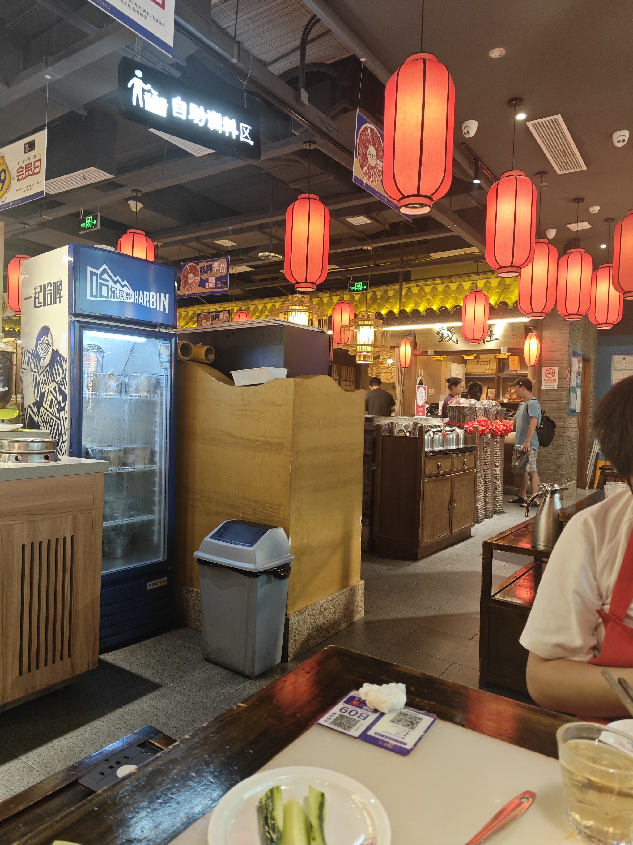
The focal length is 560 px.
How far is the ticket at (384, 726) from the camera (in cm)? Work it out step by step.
Opposite edges: (317, 721), (436, 717)
Physical size ≈ 15.0 cm
Size in pixels = √((436 - 317)² + (721 - 717)²) = 119 px
Distance = focal length · physical size / size in pixels = 560 · 15.0 / 119 = 70.6 cm
